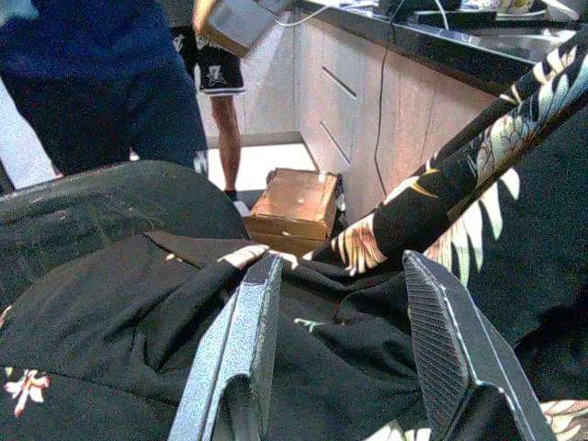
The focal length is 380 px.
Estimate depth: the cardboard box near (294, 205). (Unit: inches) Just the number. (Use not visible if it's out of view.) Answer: 46.2
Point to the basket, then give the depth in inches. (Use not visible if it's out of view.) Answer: not visible
